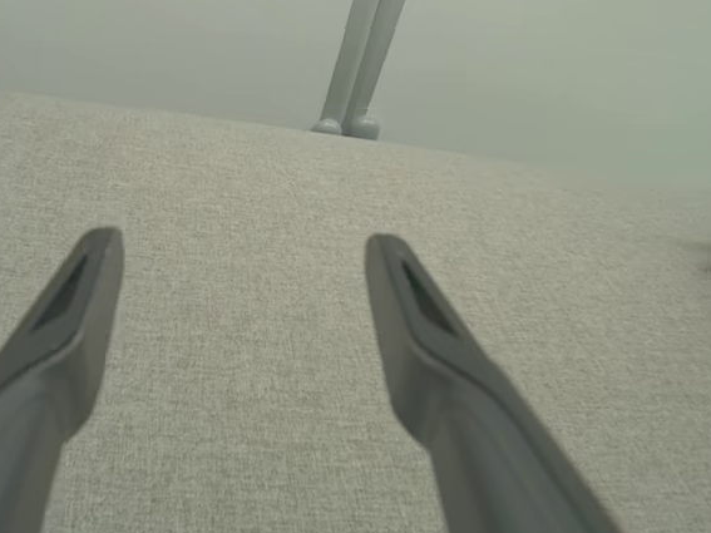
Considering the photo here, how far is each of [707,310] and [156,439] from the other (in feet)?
1.00

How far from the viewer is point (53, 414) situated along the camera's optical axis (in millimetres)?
69

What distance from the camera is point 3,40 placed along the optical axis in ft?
1.93

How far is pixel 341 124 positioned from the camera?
771 mm

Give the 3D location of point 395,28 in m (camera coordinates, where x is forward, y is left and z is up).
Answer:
(0.722, -0.048, 0.280)

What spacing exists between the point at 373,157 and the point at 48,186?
220mm

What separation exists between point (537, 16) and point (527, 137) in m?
0.17

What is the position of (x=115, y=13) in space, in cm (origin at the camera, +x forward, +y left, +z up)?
(60.6, 25.3, 27.4)

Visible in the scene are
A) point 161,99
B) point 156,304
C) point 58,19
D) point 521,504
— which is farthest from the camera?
point 161,99

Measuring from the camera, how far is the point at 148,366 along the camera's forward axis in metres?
0.22

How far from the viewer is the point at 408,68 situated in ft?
2.50

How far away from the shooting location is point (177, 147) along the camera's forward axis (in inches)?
13.91

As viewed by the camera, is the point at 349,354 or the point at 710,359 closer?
the point at 349,354

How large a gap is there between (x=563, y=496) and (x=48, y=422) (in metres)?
0.06

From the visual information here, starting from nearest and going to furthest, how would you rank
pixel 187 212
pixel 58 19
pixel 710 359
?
pixel 187 212 → pixel 710 359 → pixel 58 19

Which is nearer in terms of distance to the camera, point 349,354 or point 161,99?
point 349,354

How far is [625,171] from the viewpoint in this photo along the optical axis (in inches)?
37.71

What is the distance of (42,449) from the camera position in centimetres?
6.6

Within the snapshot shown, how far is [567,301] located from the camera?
0.33 metres

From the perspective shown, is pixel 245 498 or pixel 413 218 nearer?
pixel 245 498

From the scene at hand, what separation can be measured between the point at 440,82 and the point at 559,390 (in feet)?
1.91

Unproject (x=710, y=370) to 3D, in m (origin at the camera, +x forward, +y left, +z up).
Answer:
(0.324, -0.163, -0.047)

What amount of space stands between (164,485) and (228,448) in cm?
2.5
